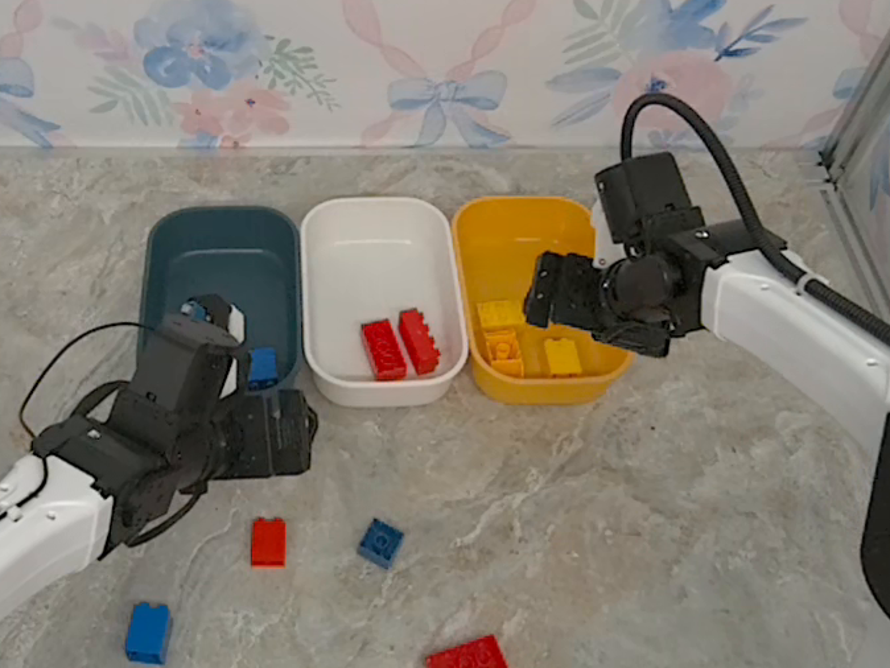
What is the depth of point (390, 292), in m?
1.10
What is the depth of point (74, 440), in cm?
62.7
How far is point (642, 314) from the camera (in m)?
0.79
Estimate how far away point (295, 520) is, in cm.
93.0
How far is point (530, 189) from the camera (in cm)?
120.2
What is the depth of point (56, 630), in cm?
86.5
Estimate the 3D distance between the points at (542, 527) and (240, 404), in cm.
34.0
